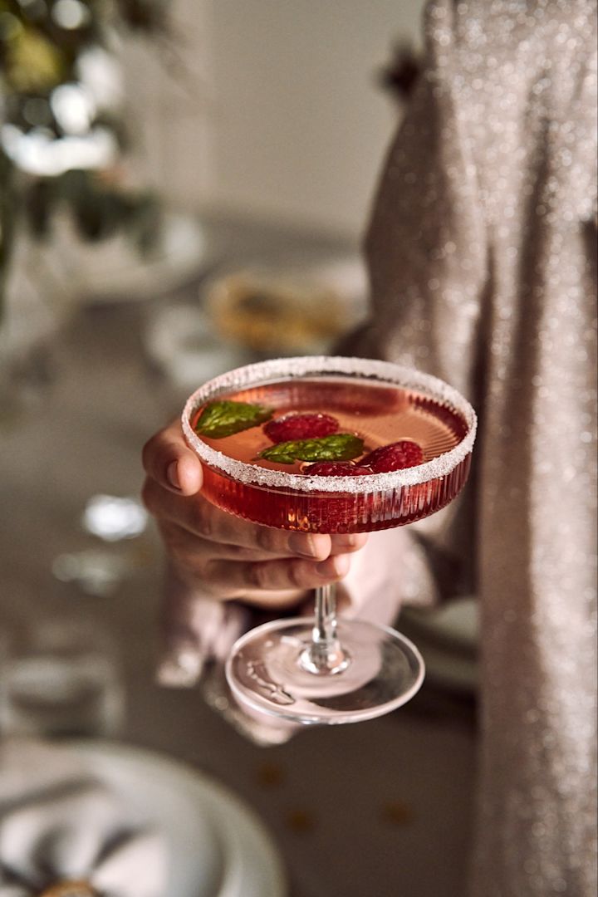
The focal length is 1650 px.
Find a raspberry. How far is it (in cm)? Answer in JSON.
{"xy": [301, 427], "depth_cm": 60.5}
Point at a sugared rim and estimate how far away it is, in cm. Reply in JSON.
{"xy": [342, 369], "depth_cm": 64.7}
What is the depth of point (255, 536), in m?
0.604
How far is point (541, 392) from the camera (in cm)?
72.0
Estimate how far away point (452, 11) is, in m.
0.697
